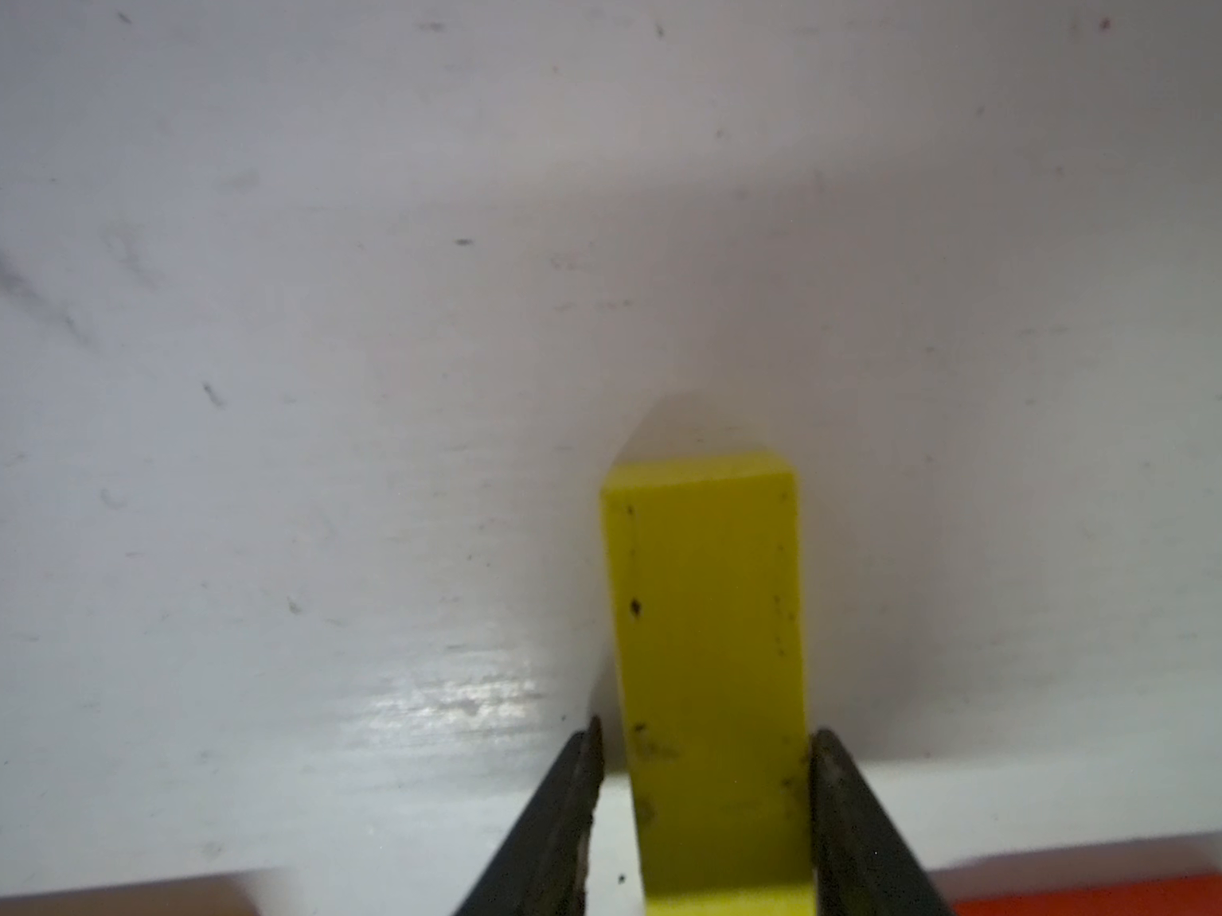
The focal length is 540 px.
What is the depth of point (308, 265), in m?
0.077
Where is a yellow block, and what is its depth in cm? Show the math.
Location: (700, 520)
Opposite edges: (621, 702), (803, 693)
Size in pixels = √((803 - 621)² + (702 - 693)²) = 182 px
Real size ≈ 2.7 cm
Distance = focal length · real size / size in pixels = 540 · 2.7 / 182 = 8.0 cm
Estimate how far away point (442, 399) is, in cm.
8.2
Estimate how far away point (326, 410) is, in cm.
8.1
